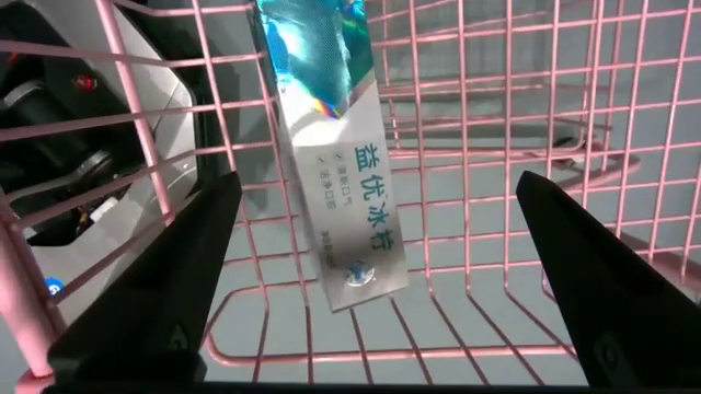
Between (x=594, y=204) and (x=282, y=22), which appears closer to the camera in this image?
(x=282, y=22)

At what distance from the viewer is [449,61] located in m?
0.733

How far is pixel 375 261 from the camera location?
0.166m

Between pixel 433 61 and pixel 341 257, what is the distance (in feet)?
2.211

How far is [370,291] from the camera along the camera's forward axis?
0.168 meters

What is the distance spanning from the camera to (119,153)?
2.073ft

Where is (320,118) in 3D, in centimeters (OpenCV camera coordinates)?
(-1.1, -3.3, 14.9)

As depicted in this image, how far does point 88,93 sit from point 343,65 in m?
0.577

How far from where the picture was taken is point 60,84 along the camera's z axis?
1.817 feet

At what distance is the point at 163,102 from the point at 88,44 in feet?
0.417

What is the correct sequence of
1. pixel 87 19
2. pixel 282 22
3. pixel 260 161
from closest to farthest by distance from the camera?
pixel 282 22 < pixel 87 19 < pixel 260 161

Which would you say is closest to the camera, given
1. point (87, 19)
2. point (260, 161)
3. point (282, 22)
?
point (282, 22)

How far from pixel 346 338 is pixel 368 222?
2.728ft

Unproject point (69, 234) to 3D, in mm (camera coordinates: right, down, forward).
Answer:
(-537, 70, 703)

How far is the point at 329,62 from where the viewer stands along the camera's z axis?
147 millimetres

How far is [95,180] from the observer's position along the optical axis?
639 mm

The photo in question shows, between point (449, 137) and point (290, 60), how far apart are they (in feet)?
2.111

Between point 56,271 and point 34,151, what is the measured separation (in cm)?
22.0

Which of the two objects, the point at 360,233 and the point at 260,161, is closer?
the point at 360,233

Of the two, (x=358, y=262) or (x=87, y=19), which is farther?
(x=87, y=19)

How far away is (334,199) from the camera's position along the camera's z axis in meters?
0.155

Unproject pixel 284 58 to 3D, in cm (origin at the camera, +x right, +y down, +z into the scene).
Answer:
(-2.4, -5.5, 14.1)

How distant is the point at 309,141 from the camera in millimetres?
149
